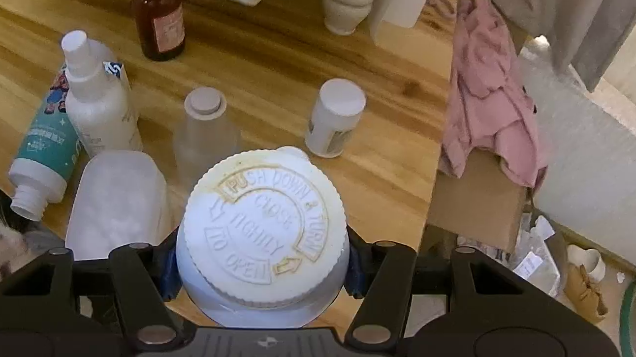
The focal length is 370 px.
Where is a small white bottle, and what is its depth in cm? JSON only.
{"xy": [334, 118], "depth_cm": 24.5}
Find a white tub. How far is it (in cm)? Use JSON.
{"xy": [117, 199], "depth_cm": 17.1}
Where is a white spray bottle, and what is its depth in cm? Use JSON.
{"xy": [98, 101], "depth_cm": 18.3}
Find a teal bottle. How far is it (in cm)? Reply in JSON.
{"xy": [44, 150], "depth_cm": 22.0}
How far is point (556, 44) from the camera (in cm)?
58.2
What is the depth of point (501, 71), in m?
0.512
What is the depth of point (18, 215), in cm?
22.3
